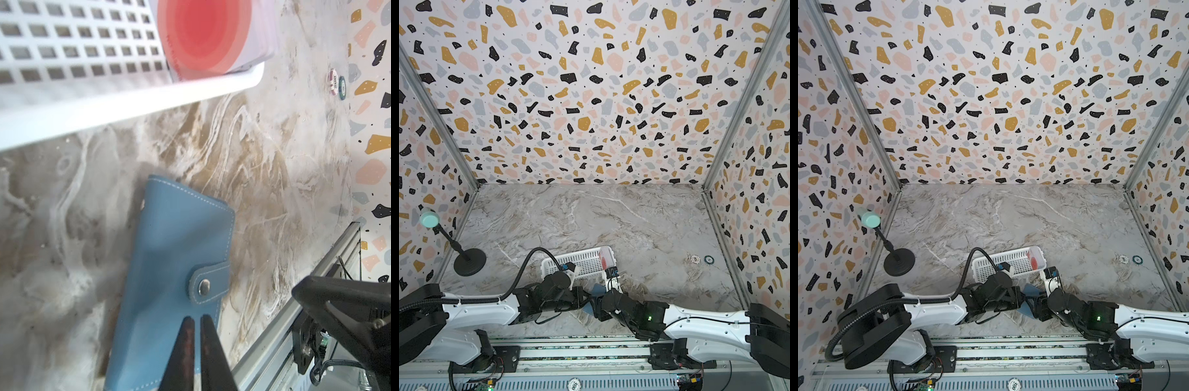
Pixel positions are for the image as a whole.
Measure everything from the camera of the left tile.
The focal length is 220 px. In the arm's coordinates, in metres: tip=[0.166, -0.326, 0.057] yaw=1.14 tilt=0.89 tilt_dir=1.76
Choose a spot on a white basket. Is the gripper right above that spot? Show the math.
White basket: pixel (91, 105)
Where the gripper would land: (154, 309)
Error right in the picture ≈ -0.041 m
Error up in the picture ≈ 0.079 m
Picture right, in the arm's axes = (cos(yaw), sin(yaw)) = (cos(1.14), sin(1.14)) = (0.418, 0.909)
Picture up, in the arm's axes = (-sin(yaw), cos(yaw)) = (-0.909, 0.418)
Move = error right · picture right + error up · picture up = -0.041 · (0.418, 0.909) + 0.079 · (-0.909, 0.418) = (-0.089, -0.004) m
New position = tip + move = (0.166, -0.326) + (-0.089, -0.004) = (0.077, -0.330) m
Length of the move = √((-0.089)² + (-0.004)²) = 0.089 m
Lined up (within 0.02 m)? 0.089 ≥ 0.02, so no
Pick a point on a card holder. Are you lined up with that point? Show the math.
Card holder: pixel (176, 244)
Where the gripper would land: (154, 309)
Error right in the picture ≈ 0.014 m
Error up in the picture ≈ 0.030 m
Picture right, in the arm's axes = (cos(yaw), sin(yaw)) = (cos(1.14), sin(1.14)) = (0.418, 0.909)
Picture up, in the arm's axes = (-sin(yaw), cos(yaw)) = (-0.909, 0.418)
Move = error right · picture right + error up · picture up = 0.014 · (0.418, 0.909) + 0.030 · (-0.909, 0.418) = (-0.021, 0.025) m
New position = tip + move = (0.166, -0.326) + (-0.021, 0.025) = (0.145, -0.301) m
Length of the move = √((-0.021)² + 0.025²) = 0.033 m
Lined up (within 0.02 m)? 0.033 ≥ 0.02, so no
